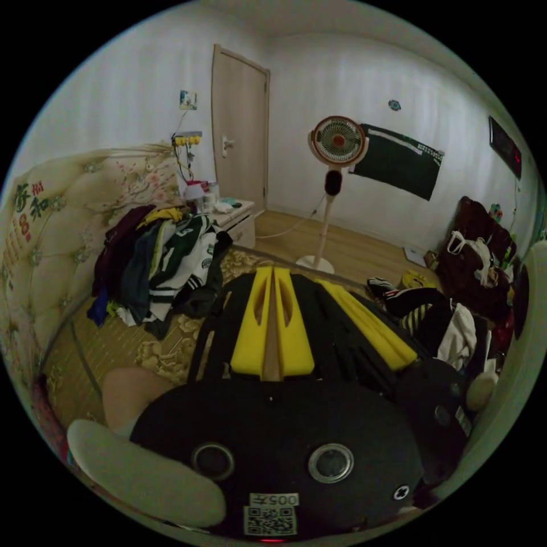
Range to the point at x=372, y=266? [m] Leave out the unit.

2.25

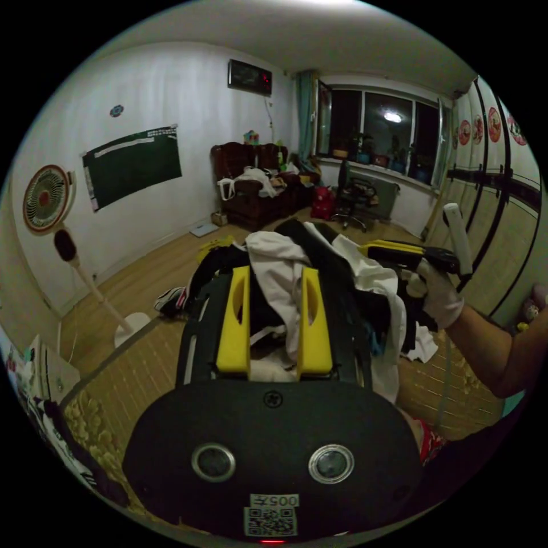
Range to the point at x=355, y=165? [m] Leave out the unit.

3.24

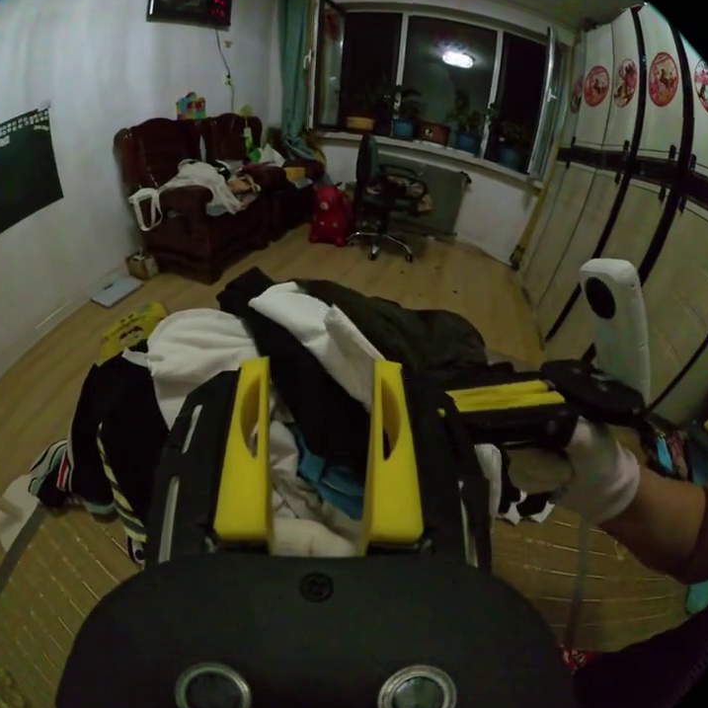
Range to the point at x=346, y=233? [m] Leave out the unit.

3.31

